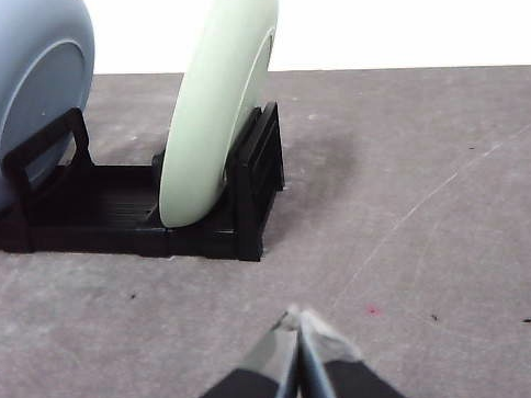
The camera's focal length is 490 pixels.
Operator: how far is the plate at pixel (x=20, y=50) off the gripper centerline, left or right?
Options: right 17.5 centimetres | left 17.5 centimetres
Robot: left 17.5 centimetres
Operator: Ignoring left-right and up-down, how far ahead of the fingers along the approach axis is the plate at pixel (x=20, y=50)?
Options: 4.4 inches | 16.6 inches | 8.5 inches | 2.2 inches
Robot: 8.5 inches
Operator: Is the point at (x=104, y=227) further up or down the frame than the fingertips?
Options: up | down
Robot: up
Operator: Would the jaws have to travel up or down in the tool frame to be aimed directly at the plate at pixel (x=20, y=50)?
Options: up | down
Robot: up
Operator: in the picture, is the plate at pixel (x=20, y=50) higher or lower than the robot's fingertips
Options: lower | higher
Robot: higher
